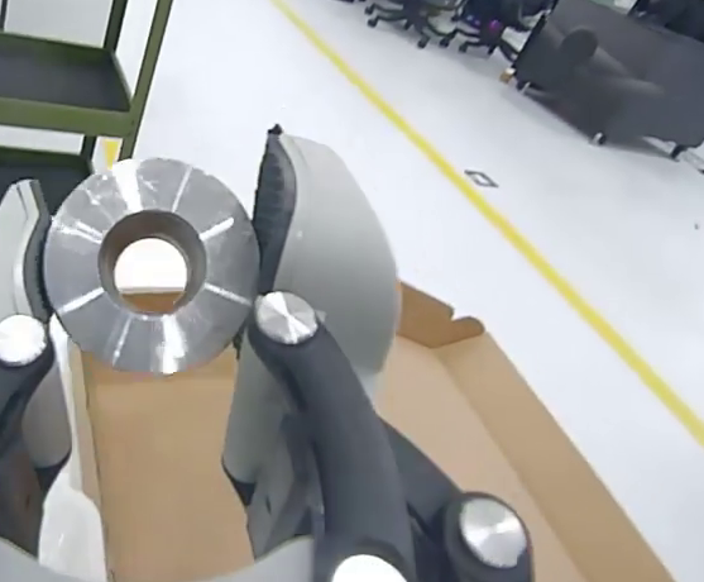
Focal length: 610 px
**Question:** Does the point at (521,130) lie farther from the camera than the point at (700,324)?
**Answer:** Yes.

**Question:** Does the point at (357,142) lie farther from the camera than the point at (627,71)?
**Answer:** No.

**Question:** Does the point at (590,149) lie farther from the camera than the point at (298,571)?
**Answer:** Yes.

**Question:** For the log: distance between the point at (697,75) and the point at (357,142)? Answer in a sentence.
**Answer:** The Euclidean distance from the point at (697,75) to the point at (357,142) measures 195 cm.

